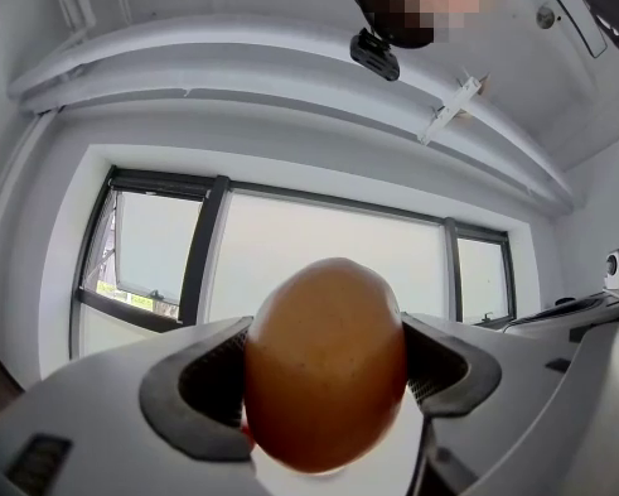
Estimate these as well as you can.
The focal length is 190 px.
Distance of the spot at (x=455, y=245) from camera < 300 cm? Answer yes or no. yes
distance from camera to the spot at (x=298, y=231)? The depth is 114.0 cm.
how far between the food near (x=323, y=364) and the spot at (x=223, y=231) Approximately 113.2 cm.
